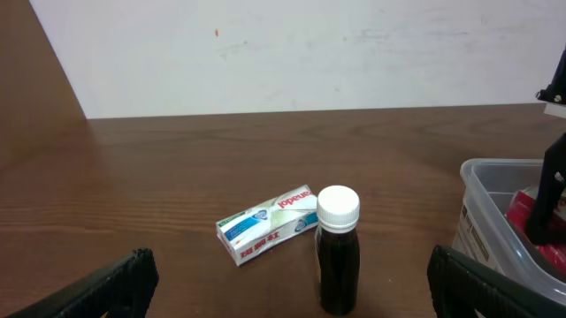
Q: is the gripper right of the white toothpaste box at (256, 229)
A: Yes.
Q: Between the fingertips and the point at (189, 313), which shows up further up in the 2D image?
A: In the 2D image, the fingertips appear further up.
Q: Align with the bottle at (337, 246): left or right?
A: Horizontally, the bottle at (337, 246) is offset from the gripper to the right.
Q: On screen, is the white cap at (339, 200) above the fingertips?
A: Yes.
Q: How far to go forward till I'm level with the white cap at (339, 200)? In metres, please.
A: Moving straight along its axis, the tool tip reaches the level of the white cap at (339, 200) after 0.094 m.
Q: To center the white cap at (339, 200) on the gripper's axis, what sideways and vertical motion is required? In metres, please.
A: To center the white cap at (339, 200) on the tool axis, the gripper moves 0.037 m right and 0.039 m down.
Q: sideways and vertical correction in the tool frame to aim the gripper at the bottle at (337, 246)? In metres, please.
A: To center the bottle at (337, 246) on the tool axis, the gripper moves 0.037 m right and 0.070 m down.
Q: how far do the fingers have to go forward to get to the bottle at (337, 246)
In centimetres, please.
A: The along-axis distance from the fingertips to the bottle at (337, 246) works out to 8.2 cm.
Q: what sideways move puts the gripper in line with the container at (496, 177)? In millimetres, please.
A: To line the gripper up with the container at (496, 177), it needs to move 183 mm right.
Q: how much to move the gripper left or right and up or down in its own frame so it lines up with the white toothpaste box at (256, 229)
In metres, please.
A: To center the white toothpaste box at (256, 229) on the tool axis, the gripper moves 0.028 m left and 0.117 m down.
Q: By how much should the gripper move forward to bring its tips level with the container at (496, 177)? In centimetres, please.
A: The forward offset of the container at (496, 177) from the gripper's fingertips along the gripper's axis is 14.4 cm.
